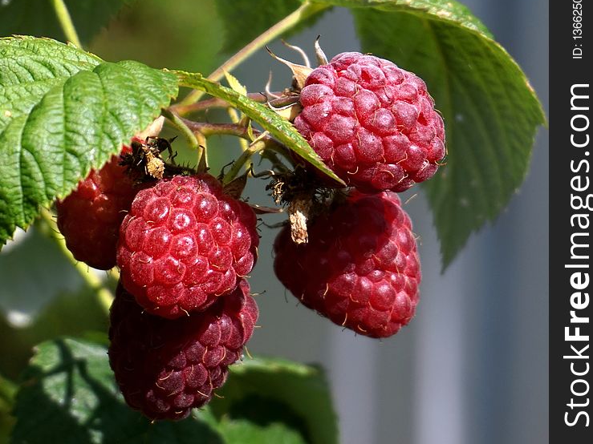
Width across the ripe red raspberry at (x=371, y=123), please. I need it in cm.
~2.1 centimetres.

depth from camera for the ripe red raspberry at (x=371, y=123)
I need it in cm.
~16.4 centimetres.

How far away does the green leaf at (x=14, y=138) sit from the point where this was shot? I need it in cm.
~15.2 centimetres.

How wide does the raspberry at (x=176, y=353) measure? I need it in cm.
~2.0 centimetres.

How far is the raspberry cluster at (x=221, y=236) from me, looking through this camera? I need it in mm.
~162 millimetres.

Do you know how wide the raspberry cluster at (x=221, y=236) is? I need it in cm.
~5.2 centimetres.

